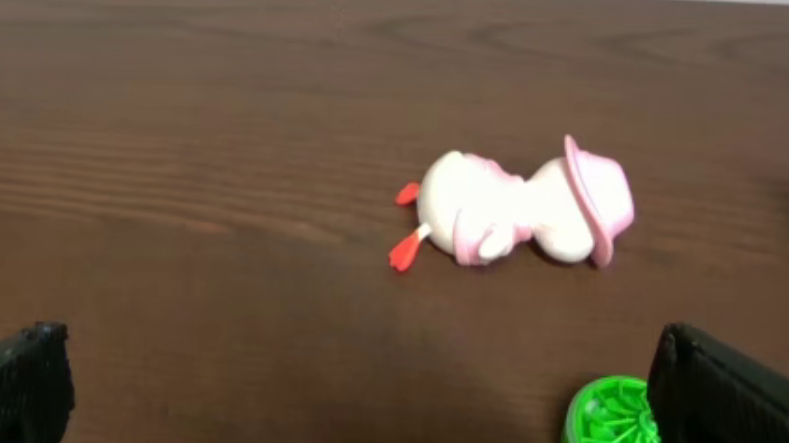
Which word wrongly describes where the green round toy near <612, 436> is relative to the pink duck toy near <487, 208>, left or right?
Left
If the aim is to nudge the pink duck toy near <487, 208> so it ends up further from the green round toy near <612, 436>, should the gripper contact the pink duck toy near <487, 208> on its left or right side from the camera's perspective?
Right
